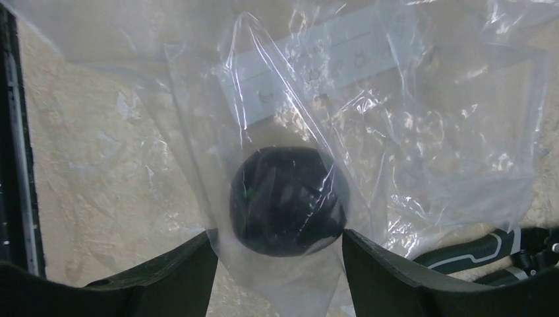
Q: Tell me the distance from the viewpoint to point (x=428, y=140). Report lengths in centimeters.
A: 19.6 centimeters, roughly.
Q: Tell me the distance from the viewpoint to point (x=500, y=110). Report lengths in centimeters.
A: 19.8 centimeters, roughly.
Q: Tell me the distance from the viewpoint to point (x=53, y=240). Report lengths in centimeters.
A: 18.4 centimeters, roughly.
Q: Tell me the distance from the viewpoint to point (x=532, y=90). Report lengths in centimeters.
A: 19.8 centimeters, roughly.
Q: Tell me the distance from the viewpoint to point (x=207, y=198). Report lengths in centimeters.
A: 18.8 centimeters, roughly.
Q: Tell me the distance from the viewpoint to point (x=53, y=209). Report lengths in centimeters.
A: 18.1 centimeters, roughly.
